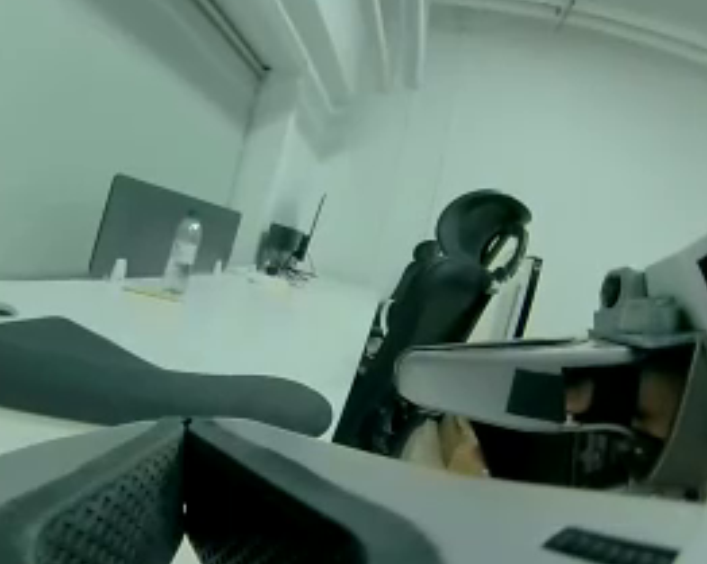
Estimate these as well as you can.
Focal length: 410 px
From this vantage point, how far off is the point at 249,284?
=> 1.48 meters
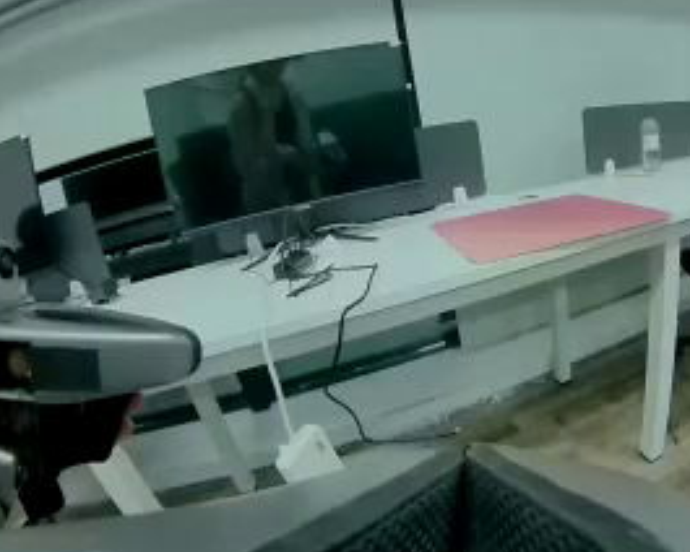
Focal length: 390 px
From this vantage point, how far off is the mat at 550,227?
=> 0.71 meters
